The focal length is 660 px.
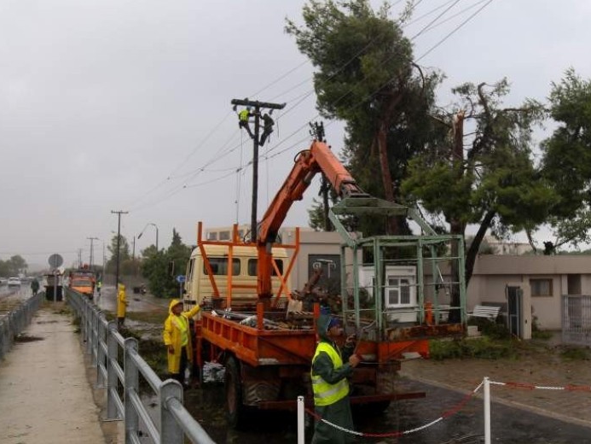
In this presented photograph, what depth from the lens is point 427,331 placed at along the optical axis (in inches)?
298

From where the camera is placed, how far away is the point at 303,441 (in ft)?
20.7

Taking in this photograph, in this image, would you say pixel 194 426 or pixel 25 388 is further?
pixel 25 388

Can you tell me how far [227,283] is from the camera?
43.2ft

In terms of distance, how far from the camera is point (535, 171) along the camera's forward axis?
1993cm

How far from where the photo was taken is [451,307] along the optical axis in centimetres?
749

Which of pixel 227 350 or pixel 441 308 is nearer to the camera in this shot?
pixel 441 308

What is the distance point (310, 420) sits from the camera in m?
9.11

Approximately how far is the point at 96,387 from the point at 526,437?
618cm

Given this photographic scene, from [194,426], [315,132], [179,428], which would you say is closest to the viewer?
[194,426]

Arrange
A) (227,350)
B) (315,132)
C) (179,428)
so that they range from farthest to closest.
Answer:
(315,132)
(227,350)
(179,428)

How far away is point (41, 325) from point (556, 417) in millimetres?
18461

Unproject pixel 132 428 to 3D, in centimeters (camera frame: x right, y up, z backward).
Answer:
(-131, -167, -553)

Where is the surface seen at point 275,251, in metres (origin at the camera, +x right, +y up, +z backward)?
(-0.41, -0.60, -13.72)

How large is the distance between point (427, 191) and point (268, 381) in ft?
40.6

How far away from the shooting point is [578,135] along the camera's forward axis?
1954 cm

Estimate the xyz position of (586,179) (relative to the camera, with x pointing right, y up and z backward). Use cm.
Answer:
(882, 129, -1940)

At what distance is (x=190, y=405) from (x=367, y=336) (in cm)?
440

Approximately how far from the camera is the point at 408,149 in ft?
84.5

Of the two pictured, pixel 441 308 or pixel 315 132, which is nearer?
pixel 441 308

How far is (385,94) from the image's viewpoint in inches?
919

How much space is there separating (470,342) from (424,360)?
2.11 metres

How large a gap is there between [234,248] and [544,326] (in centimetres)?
1426
